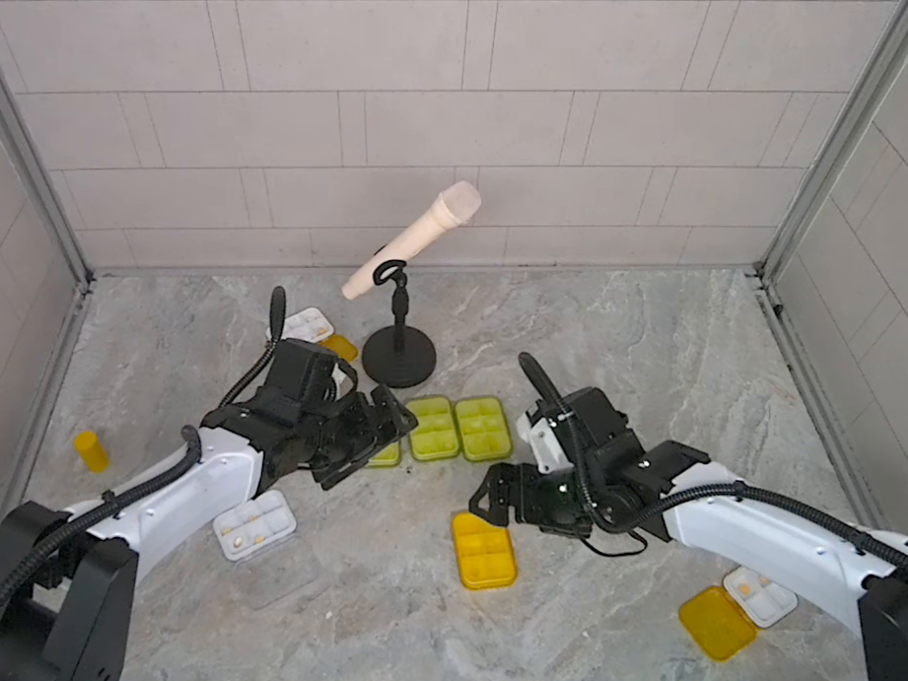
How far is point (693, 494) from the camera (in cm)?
58.2
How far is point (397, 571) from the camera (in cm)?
89.7
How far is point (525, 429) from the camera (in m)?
0.84
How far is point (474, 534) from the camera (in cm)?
91.1
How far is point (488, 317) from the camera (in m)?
1.17
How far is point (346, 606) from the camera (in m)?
0.87
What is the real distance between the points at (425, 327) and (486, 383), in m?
0.14
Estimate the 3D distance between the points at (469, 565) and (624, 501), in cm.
31.5
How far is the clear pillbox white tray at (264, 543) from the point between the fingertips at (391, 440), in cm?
20.6
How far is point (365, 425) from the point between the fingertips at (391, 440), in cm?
10.7
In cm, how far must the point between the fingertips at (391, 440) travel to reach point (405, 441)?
12.4
